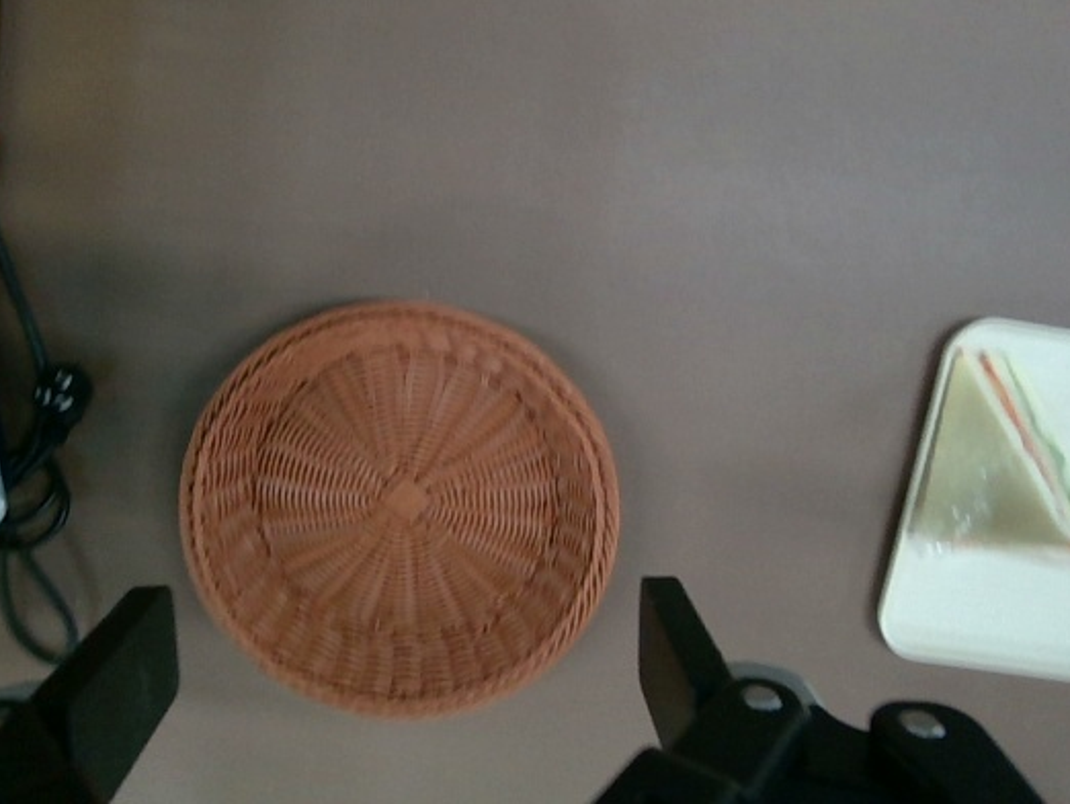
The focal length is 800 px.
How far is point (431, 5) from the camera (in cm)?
53.0
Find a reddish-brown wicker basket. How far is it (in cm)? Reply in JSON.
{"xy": [400, 503], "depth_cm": 57.0}
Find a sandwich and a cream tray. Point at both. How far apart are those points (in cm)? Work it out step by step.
Sandwich: at (1001, 485), depth ≈ 59.0 cm
Cream tray: at (1062, 622), depth ≈ 61.0 cm
Offset in the image plane ≈ 12.5 cm
Depth offset = 61.0 - 59.0 = 2.0 cm
Distance = √(offset in the image plane² + depth offset²) = √(12.5² + 2.0²) = 12.7 cm
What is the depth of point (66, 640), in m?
0.59
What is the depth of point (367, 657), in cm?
57.1
